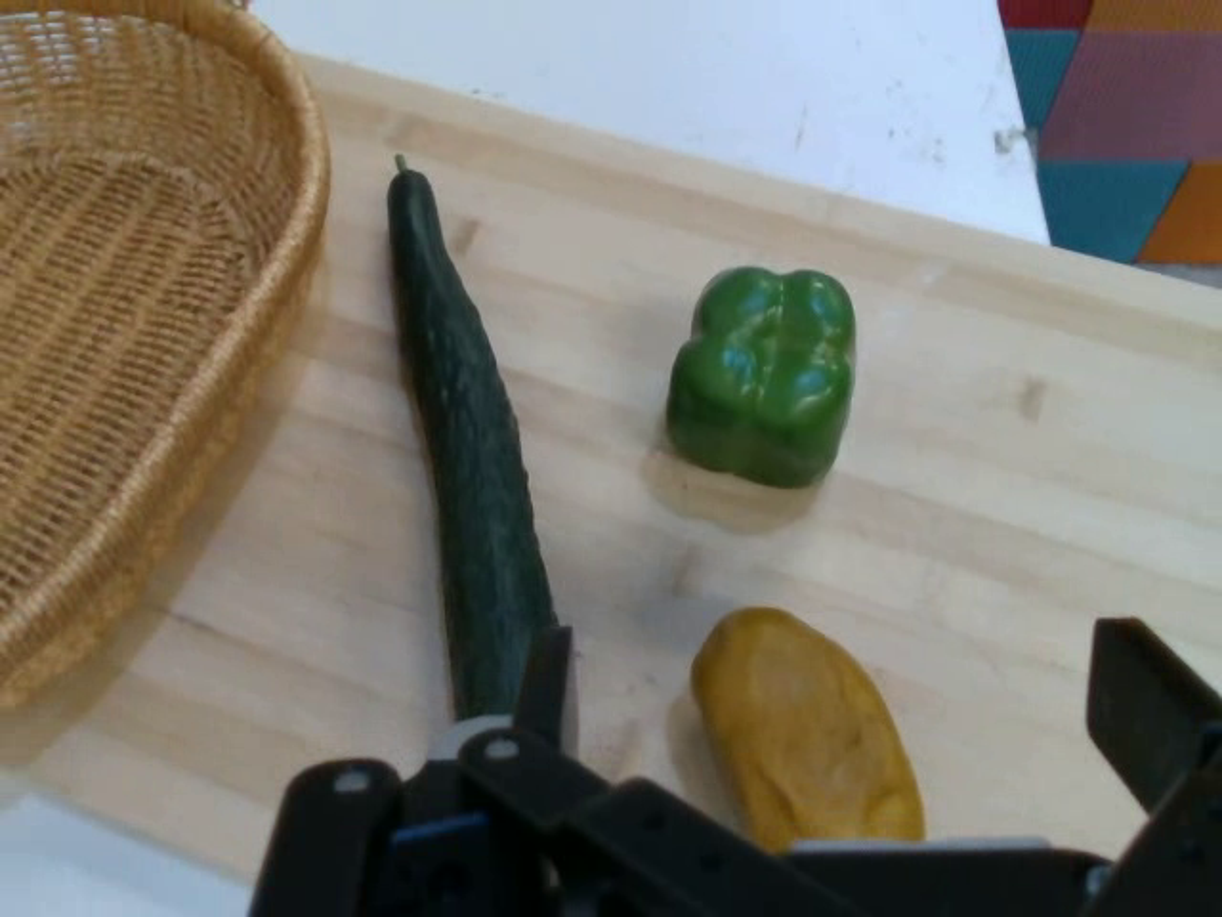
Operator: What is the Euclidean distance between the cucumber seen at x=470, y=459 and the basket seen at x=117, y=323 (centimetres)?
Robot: ~17.7 centimetres
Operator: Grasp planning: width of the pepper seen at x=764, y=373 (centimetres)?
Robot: ~5.9 centimetres
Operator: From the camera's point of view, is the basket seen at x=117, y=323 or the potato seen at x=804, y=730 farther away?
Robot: the basket
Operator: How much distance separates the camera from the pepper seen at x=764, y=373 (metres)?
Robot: ~0.379 metres
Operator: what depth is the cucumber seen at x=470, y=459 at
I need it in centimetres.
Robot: ~41.0 centimetres
